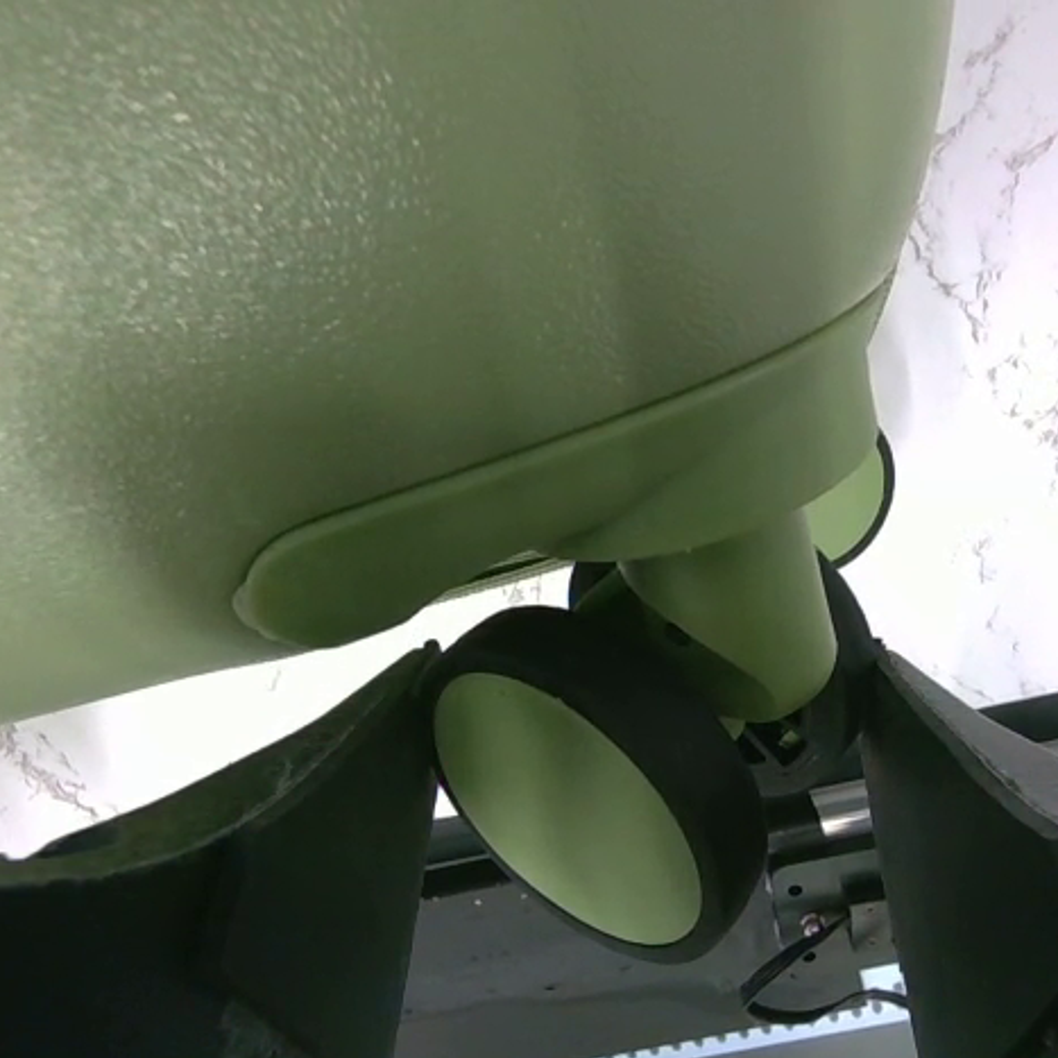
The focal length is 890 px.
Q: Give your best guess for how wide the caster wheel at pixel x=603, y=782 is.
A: 52 mm
